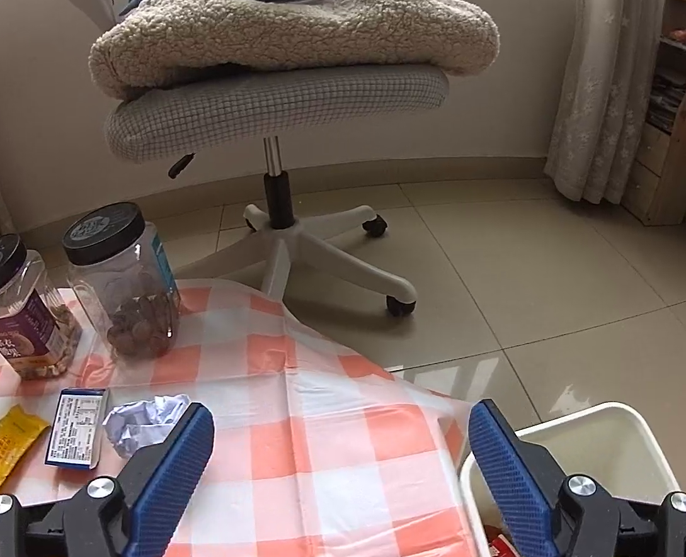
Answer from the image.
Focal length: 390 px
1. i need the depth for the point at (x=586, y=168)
It's about 1068 millimetres away.
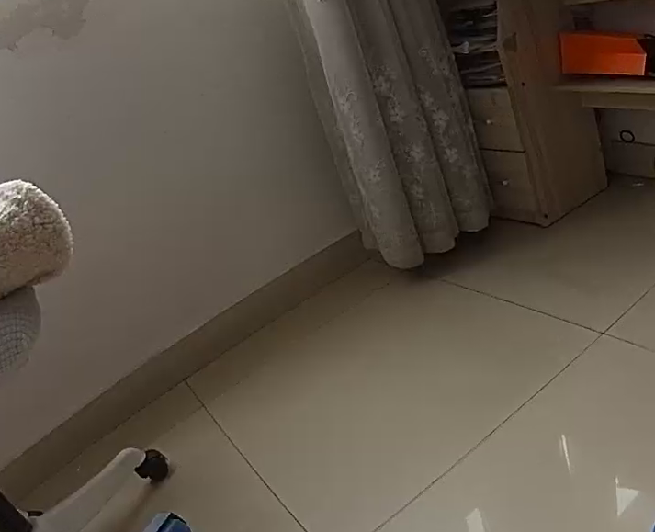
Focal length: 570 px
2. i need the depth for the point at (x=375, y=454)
It's about 862 millimetres away.
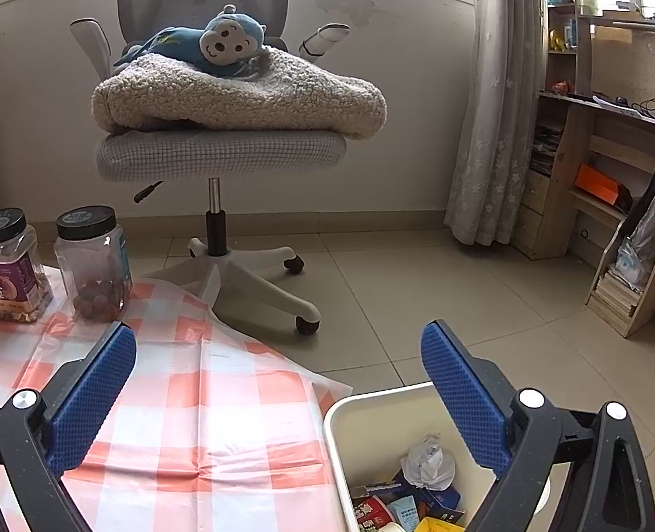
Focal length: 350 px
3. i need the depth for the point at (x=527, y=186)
It's about 1340 millimetres away.
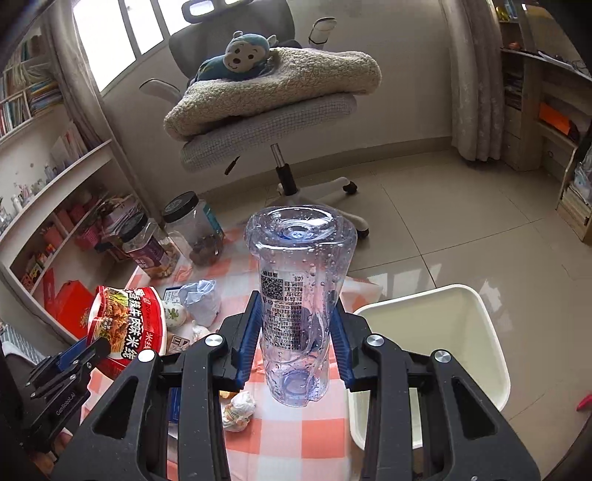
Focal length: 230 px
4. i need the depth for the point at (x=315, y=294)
It's about 87 millimetres away.
